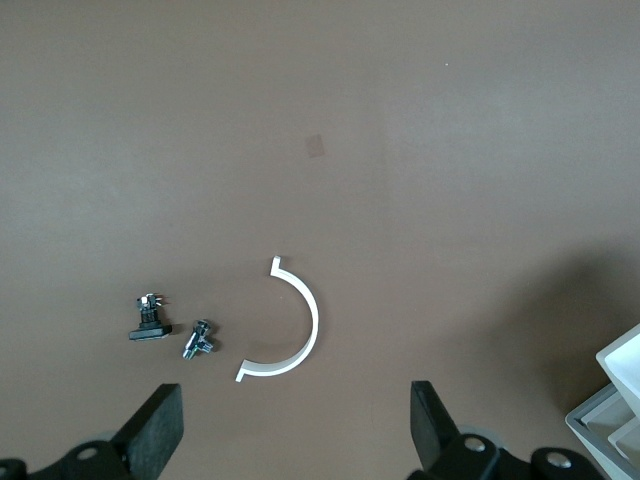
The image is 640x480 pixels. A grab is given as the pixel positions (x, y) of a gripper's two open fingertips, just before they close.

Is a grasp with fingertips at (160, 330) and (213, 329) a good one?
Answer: No

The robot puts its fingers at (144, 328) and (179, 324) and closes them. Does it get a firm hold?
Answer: No

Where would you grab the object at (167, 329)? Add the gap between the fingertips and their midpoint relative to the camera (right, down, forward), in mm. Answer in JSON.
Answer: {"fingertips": [[126, 325], [179, 328]], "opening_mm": 79, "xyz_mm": [-251, 122, 570]}

